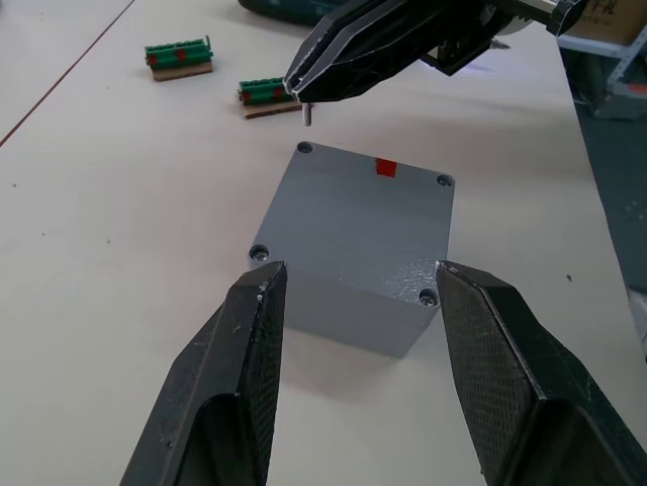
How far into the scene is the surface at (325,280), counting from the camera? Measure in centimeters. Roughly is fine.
The depth is 15 cm.
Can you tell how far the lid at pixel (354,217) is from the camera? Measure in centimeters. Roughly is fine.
About 17 cm from the camera.
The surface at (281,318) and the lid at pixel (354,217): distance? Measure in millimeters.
Roughly 85 mm in a straight line.
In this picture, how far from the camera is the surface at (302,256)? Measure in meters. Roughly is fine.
Roughly 0.15 m from the viewpoint.
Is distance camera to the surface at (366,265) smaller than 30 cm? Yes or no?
Yes
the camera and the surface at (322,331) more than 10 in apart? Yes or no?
No
